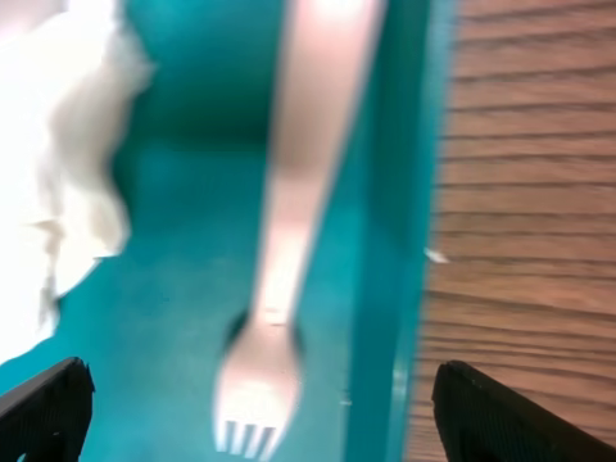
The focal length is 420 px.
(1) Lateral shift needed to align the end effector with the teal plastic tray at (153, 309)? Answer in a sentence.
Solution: The lateral offset of the teal plastic tray from the gripper fingertips is 0.035 metres left.
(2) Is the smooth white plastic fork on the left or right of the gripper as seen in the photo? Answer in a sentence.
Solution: Horizontally, the smooth white plastic fork is offset from the gripper to the right.
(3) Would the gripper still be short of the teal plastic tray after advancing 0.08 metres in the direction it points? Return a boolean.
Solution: False
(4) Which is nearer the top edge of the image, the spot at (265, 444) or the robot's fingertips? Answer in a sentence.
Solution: The robot's fingertips are closer to the top edge than the spot at (265, 444).
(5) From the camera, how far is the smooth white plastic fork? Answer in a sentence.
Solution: The distance from the camera to the smooth white plastic fork is 0.105 metres.
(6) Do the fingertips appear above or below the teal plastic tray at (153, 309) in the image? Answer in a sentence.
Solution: The fingertips appear below the teal plastic tray at (153, 309) in the image.
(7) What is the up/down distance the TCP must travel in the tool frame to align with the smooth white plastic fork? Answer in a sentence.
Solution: In the eye-in-hand camera, the up/down gap between the gripper's aim and the smooth white plastic fork is 0.073 metres up.
